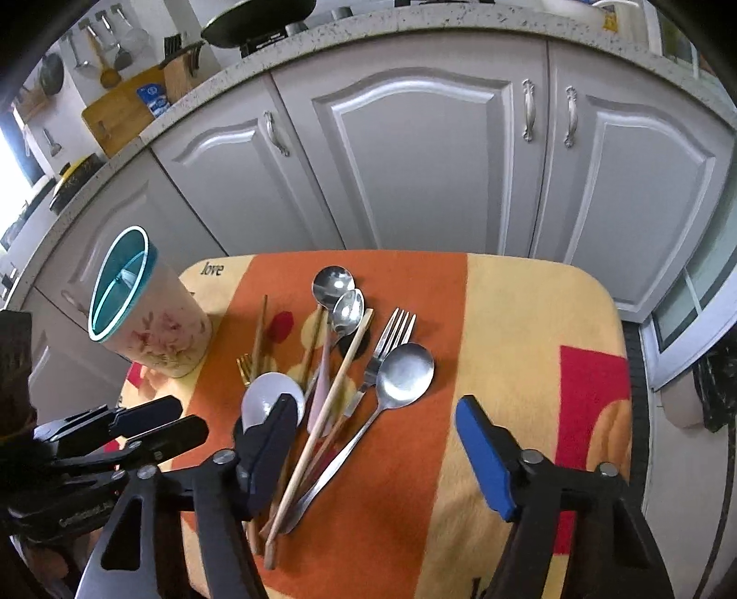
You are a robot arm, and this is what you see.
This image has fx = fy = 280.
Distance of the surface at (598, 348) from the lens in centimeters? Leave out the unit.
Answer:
18.1
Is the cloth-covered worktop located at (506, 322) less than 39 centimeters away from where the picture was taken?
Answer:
Yes
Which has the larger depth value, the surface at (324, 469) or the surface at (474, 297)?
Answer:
surface at (474, 297)
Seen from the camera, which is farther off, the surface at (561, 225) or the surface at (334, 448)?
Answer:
surface at (561, 225)
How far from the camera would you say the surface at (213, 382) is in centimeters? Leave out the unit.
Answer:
25.8
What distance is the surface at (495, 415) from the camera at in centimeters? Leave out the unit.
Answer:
18.2
